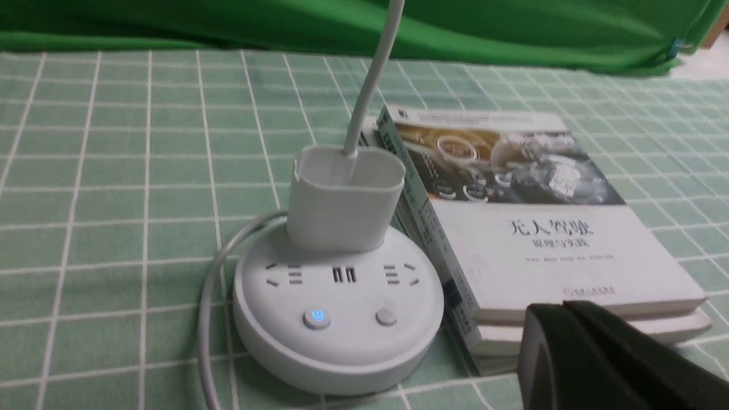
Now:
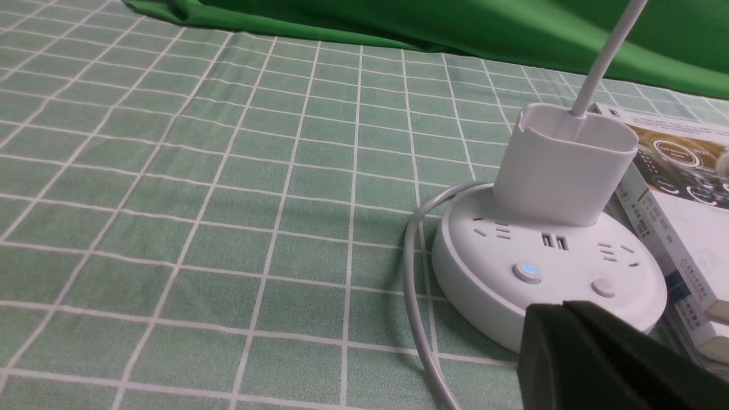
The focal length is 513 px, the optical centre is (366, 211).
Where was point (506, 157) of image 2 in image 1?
[289, 200]
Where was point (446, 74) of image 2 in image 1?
[246, 77]
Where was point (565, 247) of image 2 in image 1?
[354, 278]
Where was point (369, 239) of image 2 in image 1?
[165, 302]
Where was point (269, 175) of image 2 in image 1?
[43, 246]
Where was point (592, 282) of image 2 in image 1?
[376, 313]
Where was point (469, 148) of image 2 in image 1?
[272, 167]
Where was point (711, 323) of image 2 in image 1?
[478, 328]
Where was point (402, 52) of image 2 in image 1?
[197, 55]
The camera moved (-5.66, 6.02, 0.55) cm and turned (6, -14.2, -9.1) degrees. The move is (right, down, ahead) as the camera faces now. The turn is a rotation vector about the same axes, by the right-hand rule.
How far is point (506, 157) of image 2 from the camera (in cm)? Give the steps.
In image 1: (289, 200)
Lens distortion: small
With the camera's turn undone = (289, 200) rotated by (-6, 14.2, 9.1) degrees = (415, 252)
Disparity in y = 252 - 157 = 95 px
Pixels from centre = 252 - 211 = 41 px
Depth = (focal length * move down - pixels from centre * move ahead) / disparity = (513 * 6.02 - 41 * 0.55) / 95 = (3088.26 - 22.55) / 95 = 3065.71 / 95 = 32.3 cm
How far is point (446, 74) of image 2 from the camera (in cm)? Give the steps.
In image 1: (246, 77)
Lens distortion: small
With the camera's turn undone = (246, 77) rotated by (-6, 14.2, 9.1) degrees = (393, 129)
Disparity in y = 129 - 74 = 55 px
Pixels from centre = 129 - 211 = -82 px
Depth = (focal length * move down - pixels from centre * move ahead) / disparity = (513 * 6.02 - (-82) * 0.55) / 55 = (3088.26 - (-45.1)) / 55 = 3133.36 / 55 = 57.0 cm
